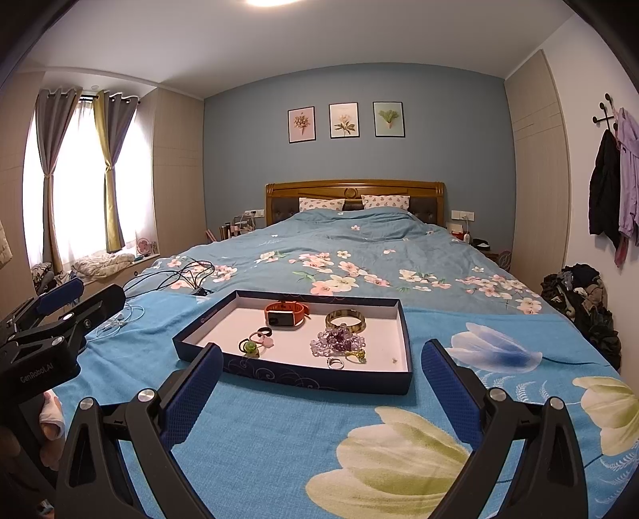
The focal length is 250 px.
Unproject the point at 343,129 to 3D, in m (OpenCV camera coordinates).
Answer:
(0.222, -1.466, 2.124)

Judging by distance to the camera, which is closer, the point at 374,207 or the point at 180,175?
the point at 374,207

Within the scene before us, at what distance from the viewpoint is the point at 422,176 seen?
2.08 m

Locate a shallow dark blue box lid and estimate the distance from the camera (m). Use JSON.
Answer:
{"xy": [303, 379], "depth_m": 0.243}

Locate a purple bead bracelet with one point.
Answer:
(336, 341)

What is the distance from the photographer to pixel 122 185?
1802 millimetres

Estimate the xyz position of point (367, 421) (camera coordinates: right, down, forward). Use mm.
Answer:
(44, 135, 198)

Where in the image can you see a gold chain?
(357, 355)

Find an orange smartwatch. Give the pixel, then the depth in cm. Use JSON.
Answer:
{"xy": [286, 313], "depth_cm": 36.6}

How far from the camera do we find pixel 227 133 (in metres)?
2.42

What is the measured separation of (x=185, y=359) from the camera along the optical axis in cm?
28.1

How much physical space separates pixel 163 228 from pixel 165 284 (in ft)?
5.98

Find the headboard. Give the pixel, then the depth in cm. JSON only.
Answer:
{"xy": [356, 189], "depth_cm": 221.2}

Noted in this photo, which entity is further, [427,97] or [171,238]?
[171,238]

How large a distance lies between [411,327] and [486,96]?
279.1cm

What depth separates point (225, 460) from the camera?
0.15 meters

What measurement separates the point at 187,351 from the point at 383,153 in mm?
2377

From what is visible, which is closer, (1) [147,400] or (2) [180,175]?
(1) [147,400]

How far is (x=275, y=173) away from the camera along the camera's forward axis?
96.11 inches

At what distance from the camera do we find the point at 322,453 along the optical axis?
0.17 m

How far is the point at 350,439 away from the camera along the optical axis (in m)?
0.18

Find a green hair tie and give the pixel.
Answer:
(250, 348)

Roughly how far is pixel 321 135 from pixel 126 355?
2.49 metres
